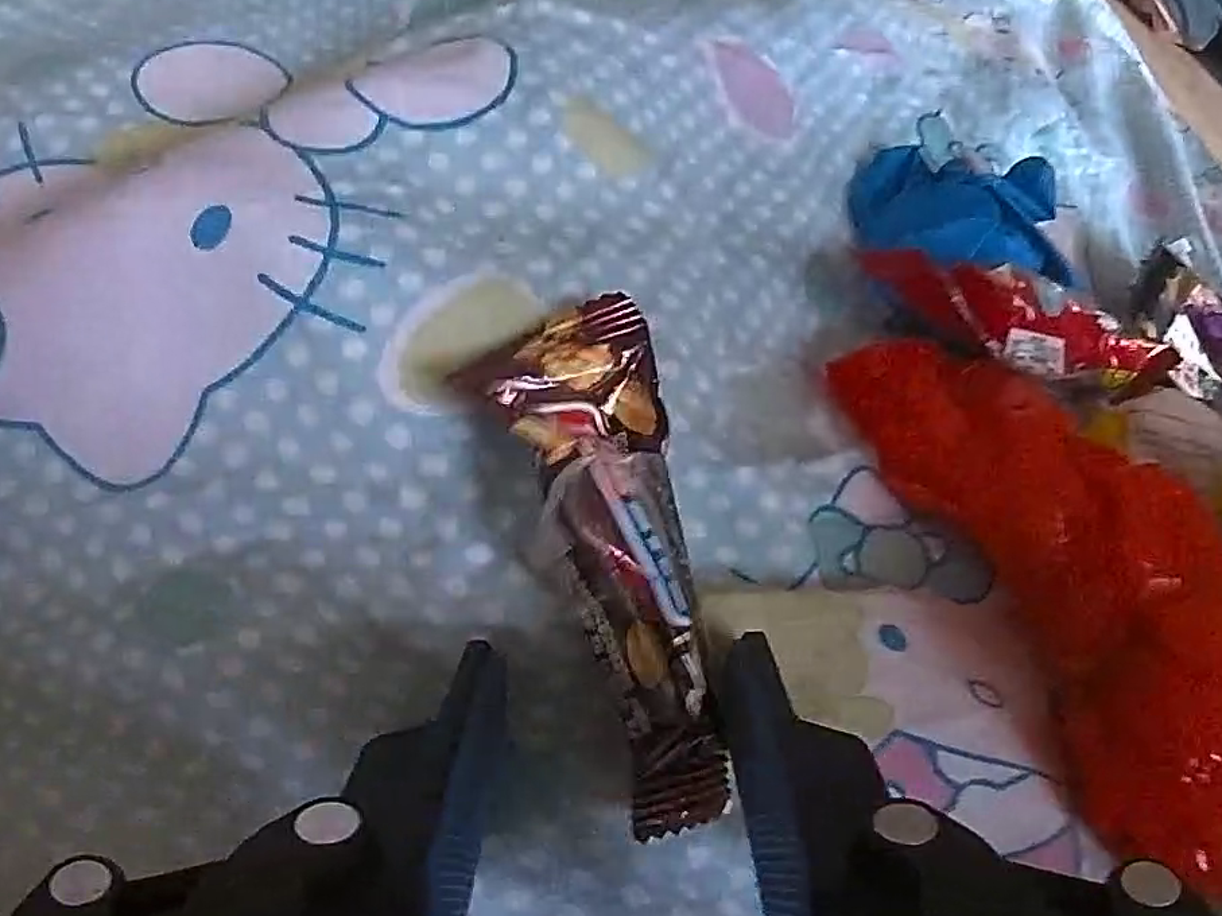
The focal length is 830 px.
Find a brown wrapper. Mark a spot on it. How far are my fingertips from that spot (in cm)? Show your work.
Where the fingertips would meet: at (602, 690), depth: about 13.1 cm
Brown wrapper: at (619, 534), depth: about 11.5 cm
Forward = object depth - fingertip depth = 11.5 - 13.1 = -1.6 cm
Right of the fingertips: about 0.2 cm
Down from the fingertips: about -2.6 cm
Straight-line distance = sqrt(forward^2 + right^2 + down^2) = sqrt((-1.6)^2 + 0.2^2 + (-2.6)^2) = 3.1 cm
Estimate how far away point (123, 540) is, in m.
0.106
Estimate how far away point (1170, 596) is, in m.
0.119
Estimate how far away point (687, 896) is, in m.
0.102
